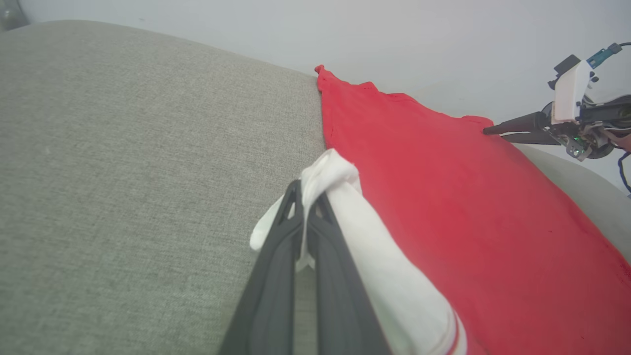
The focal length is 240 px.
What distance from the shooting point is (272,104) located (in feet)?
0.866

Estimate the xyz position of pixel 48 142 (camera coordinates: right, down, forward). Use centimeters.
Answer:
(-18.4, -1.8, 15.6)

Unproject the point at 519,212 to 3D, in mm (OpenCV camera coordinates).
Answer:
(221, 48, 252)

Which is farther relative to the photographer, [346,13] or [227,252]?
[346,13]

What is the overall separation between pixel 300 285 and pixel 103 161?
0.154 meters

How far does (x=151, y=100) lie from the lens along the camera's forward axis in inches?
8.38

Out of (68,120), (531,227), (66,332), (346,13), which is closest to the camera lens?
(66,332)

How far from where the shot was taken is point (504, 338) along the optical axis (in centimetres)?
15.2

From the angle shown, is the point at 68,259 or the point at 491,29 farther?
the point at 491,29

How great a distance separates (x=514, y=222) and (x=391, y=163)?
140mm

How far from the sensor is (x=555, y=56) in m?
0.502

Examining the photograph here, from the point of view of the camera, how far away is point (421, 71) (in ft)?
1.779

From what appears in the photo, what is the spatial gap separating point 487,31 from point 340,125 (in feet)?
1.484

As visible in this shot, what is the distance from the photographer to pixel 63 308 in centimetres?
10.4

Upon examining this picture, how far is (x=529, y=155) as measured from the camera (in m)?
0.388

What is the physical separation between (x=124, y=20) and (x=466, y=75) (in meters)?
0.766

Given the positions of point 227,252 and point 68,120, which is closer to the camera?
point 227,252

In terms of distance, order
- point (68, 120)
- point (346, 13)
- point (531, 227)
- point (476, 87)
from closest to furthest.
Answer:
point (68, 120), point (531, 227), point (346, 13), point (476, 87)

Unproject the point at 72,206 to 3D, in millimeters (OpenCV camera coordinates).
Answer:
(-141, 23, 133)

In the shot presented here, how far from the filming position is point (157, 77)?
24.2 centimetres

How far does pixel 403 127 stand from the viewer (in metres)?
0.311

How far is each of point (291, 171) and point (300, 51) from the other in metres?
0.415

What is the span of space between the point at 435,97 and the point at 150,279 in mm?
642
